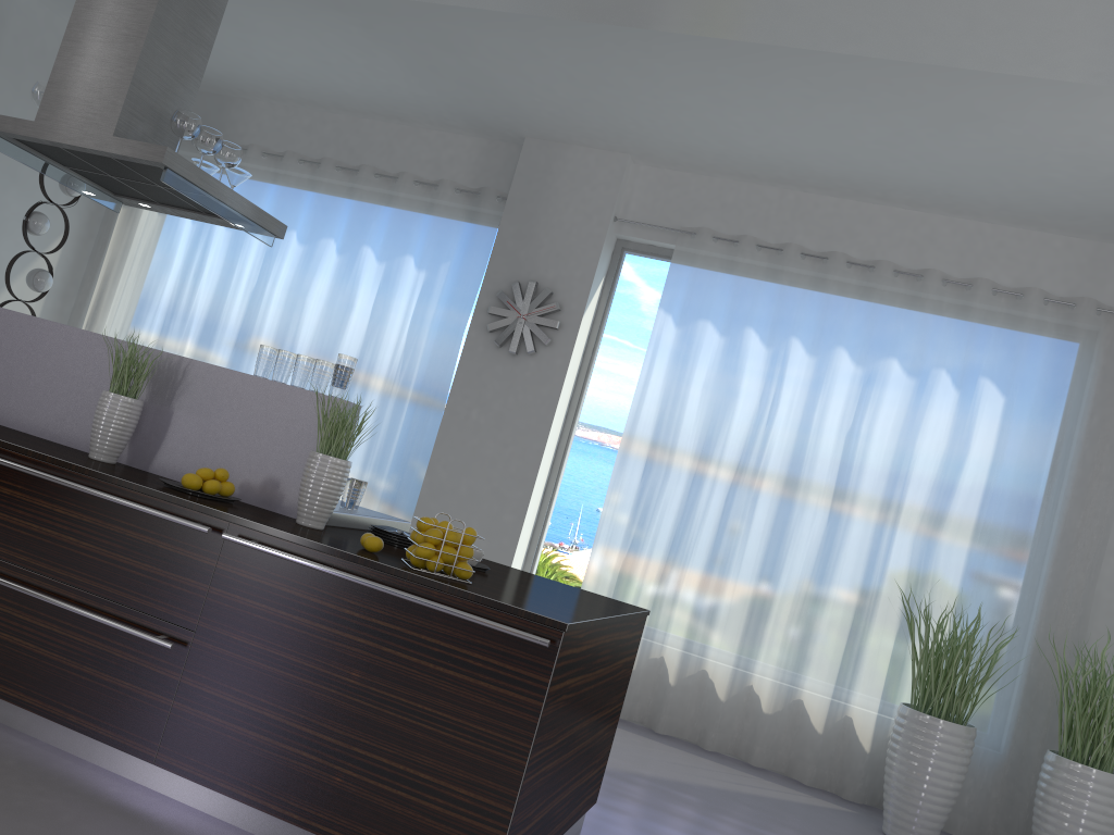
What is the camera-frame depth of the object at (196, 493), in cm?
324.9
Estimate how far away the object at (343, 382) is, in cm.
347.3
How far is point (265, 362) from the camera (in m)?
3.534
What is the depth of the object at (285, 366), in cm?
354.5
